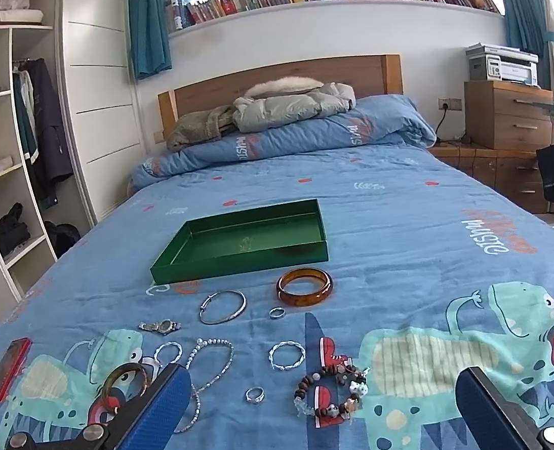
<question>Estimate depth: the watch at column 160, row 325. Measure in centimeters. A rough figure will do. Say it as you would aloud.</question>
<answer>forty-one centimetres</answer>
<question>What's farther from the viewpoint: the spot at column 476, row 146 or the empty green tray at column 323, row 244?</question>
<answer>the spot at column 476, row 146</answer>
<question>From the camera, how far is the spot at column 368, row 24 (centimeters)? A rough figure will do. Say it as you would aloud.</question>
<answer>one hundred sixty-four centimetres</answer>
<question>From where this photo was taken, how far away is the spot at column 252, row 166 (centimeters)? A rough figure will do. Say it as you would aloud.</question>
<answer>one hundred thirty-six centimetres</answer>
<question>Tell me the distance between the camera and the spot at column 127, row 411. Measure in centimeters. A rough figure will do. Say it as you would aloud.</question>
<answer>seven centimetres</answer>
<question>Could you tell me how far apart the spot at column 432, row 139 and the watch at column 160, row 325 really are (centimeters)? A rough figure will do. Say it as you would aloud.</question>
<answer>one hundred fifty centimetres</answer>
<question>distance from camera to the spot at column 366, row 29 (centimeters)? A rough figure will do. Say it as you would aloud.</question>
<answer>one hundred sixty-six centimetres</answer>
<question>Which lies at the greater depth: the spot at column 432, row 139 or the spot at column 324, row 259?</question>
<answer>the spot at column 432, row 139</answer>
